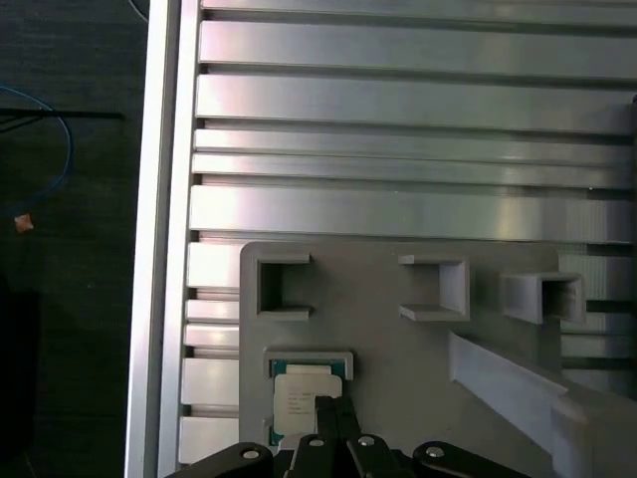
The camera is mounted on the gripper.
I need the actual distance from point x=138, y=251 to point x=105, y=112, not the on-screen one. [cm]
109.4 centimeters.
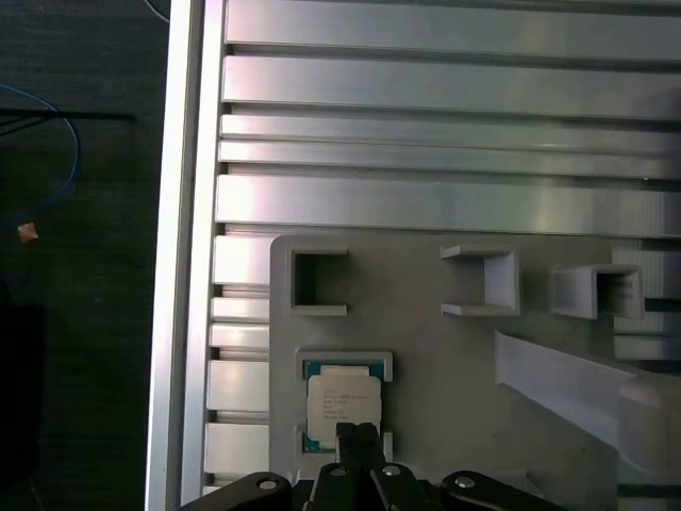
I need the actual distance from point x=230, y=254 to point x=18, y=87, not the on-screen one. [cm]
129.7 centimeters.
